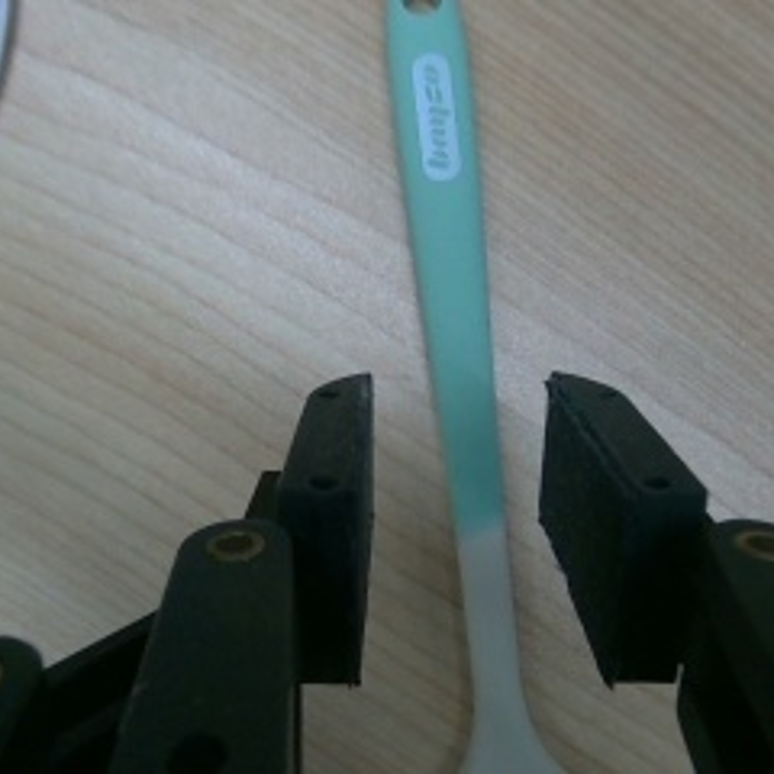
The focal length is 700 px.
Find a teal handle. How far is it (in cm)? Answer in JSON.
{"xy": [430, 53], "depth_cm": 13.1}
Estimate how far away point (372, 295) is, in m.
0.134
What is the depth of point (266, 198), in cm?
13.4
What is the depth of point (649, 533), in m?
0.074
